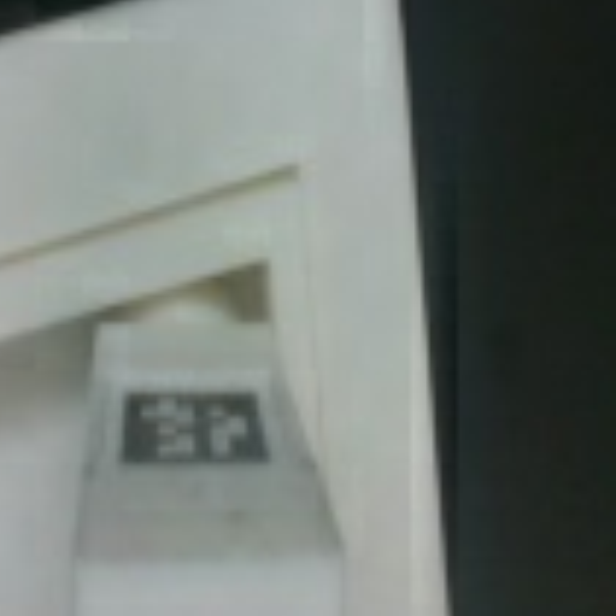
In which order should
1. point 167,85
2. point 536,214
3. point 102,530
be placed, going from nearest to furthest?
point 102,530
point 167,85
point 536,214

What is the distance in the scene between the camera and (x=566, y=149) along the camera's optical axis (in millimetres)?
199

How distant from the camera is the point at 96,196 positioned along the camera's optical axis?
15.7cm

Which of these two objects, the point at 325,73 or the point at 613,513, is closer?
the point at 325,73

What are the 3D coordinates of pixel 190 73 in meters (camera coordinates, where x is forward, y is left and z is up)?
(0.157, 0.020, 0.023)

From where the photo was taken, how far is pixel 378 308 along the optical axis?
0.166m

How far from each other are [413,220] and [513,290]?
43 mm

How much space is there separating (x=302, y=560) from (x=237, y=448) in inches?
1.00

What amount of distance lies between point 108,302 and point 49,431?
3.6 centimetres

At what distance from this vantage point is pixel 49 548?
189 mm

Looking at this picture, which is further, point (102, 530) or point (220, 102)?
point (220, 102)

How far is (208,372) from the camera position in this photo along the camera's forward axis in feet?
0.486

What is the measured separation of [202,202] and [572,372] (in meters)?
0.089

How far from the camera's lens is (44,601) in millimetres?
190

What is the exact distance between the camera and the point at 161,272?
0.160 meters

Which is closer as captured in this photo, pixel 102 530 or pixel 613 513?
pixel 102 530

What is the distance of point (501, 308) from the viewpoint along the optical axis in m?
0.201

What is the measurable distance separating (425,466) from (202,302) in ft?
0.143

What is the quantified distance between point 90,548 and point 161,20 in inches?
2.67

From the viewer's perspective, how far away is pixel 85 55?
6.04 inches

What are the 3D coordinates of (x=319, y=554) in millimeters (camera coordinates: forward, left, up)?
(104, -1, -15)

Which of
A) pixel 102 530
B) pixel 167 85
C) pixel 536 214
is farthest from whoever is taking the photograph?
pixel 536 214

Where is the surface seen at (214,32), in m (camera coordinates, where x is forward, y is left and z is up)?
(0.157, 0.016, 0.027)
